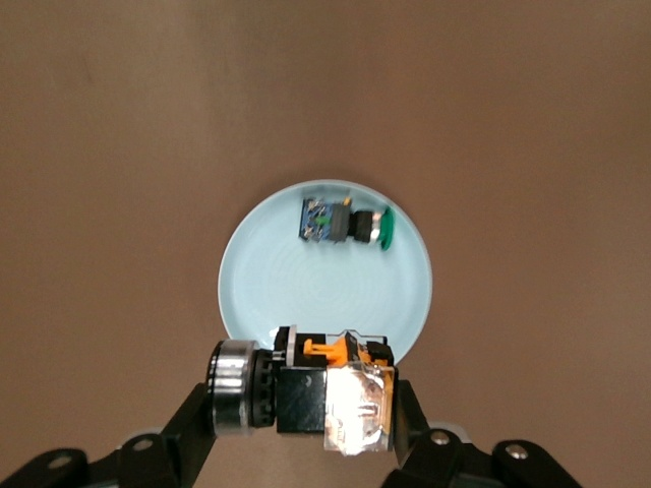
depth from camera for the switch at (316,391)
Approx. 13.6 centimeters
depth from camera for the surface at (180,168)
Approx. 33.4 centimeters
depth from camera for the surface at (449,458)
Approx. 10.3 centimeters
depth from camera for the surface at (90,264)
Approx. 33.2 centimeters
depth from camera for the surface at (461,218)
Approx. 36.4 centimeters
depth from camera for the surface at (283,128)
Approx. 34.0 centimeters
